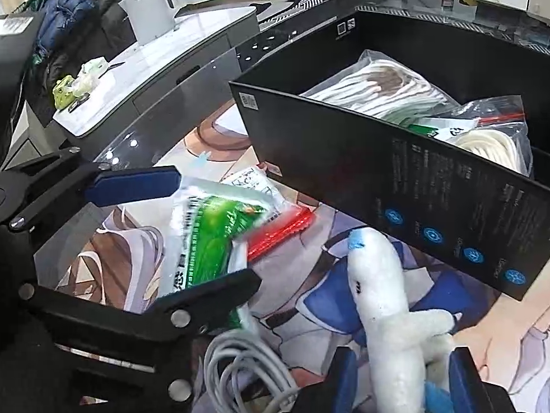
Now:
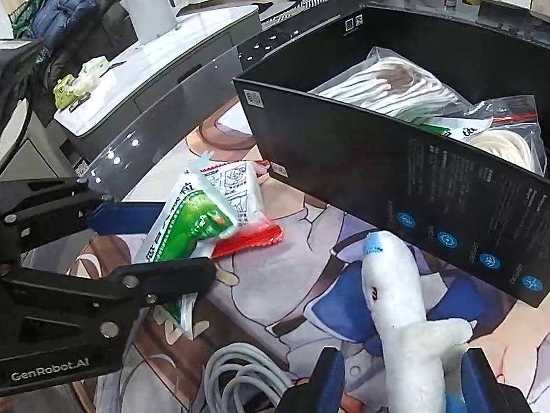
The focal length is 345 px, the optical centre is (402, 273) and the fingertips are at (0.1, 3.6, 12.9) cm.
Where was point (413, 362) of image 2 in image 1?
[393, 351]
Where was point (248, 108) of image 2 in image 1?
[243, 111]
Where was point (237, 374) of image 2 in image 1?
[235, 359]
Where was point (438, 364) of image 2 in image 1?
[418, 354]
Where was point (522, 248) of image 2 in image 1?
[503, 243]
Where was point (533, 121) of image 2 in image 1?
[520, 121]
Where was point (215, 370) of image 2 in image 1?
[214, 355]
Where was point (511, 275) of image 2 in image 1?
[494, 269]
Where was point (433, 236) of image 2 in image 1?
[419, 232]
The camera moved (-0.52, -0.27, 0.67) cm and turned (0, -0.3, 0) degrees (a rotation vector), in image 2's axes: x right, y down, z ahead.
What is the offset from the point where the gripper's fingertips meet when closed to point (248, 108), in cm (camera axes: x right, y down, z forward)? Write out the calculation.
Same point in image 1: (243, 111)
Lens distortion: too large to triangulate
Estimated depth ≈ 15.0 cm
Right of the camera ≈ -8.0 cm
Down from the camera ≈ -8.5 cm
From the fingertips = (right, down, depth) - fingertips = (-8.0, -8.5, 15.0) - (0.1, 3.6, 12.9) = (-8.1, -12.1, 2.1) cm
Is that point where the fingertips would close? no
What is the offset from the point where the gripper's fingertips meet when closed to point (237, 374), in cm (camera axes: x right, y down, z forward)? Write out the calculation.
Same point in image 1: (235, 359)
Lens distortion: too large to triangulate
Estimated depth ≈ 13.6 cm
Right of the camera ≈ -7.4 cm
Down from the camera ≈ 4.5 cm
From the fingertips = (right, down, depth) - fingertips = (-7.4, 4.5, 13.6) - (0.1, 3.6, 12.9) = (-7.5, 0.9, 0.7) cm
Is that point where the fingertips would close? no
